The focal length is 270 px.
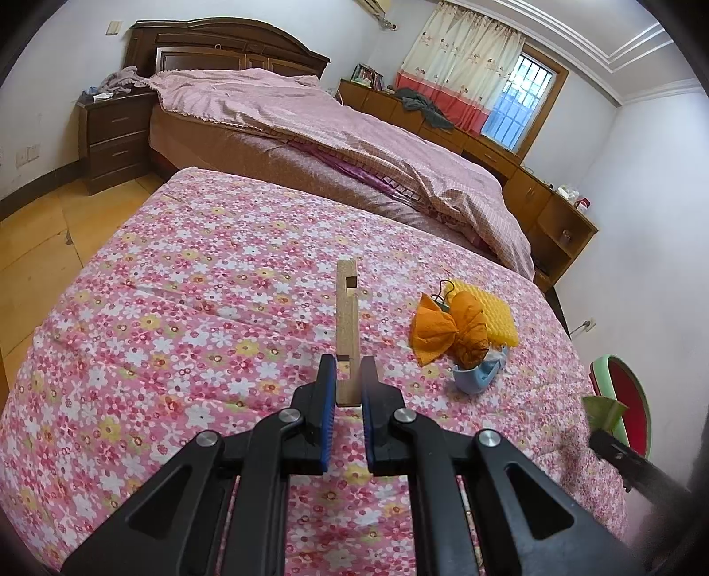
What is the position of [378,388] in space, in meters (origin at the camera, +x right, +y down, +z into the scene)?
(0.010, 0.035, 0.095)

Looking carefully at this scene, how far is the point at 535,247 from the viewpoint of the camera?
224.4 centimetres

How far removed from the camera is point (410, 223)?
721 millimetres

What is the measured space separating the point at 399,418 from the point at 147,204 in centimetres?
26.7

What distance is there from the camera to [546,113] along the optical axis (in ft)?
6.713

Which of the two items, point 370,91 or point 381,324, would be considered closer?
point 381,324

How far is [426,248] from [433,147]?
177.2 cm

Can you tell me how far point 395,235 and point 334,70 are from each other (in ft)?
10.684

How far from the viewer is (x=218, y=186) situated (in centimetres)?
25.4

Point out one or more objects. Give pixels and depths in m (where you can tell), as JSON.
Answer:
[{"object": "bin", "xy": [629, 399]}, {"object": "orange crumpled wrapper", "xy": [447, 330], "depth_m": 0.188}, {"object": "pink quilt", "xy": [345, 129]}, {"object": "notched wooden stick", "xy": [346, 319], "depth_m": 0.128}, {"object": "dark nightstand", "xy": [115, 138]}, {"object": "yellow sponge", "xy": [491, 313], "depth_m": 0.235}]

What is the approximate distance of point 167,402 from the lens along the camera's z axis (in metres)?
0.102

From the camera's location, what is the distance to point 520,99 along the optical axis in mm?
2224

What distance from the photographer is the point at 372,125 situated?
4.902 ft

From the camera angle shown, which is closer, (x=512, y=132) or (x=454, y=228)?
(x=454, y=228)

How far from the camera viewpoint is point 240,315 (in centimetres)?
15.6

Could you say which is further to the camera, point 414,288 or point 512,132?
point 512,132

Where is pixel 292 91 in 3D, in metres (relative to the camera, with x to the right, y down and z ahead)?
(-0.425, -1.471, 1.558)

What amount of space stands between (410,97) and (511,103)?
51.42 inches
